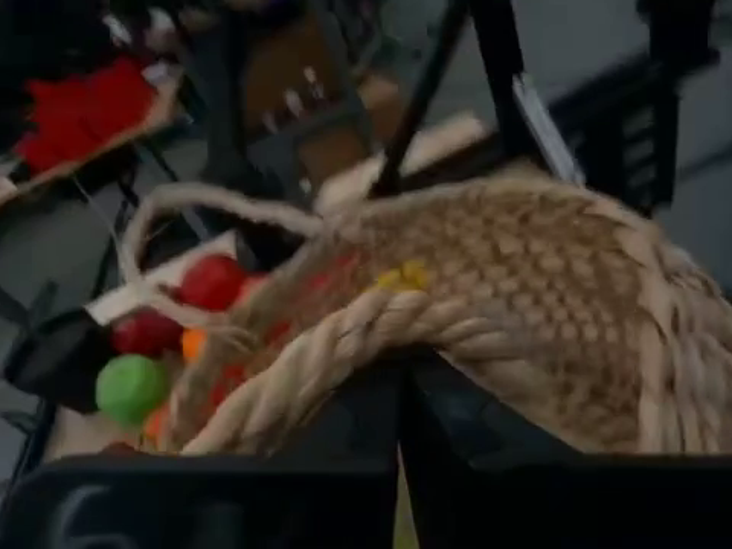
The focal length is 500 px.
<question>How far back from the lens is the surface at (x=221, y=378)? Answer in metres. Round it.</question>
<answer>Approximately 0.35 metres.</answer>
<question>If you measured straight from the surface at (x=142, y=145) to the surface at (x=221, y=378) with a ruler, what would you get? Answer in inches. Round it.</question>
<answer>approx 95 inches</answer>
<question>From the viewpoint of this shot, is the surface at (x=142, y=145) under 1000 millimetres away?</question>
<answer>No</answer>
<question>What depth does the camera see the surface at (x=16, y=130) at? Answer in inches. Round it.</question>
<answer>It's 15 inches away.</answer>
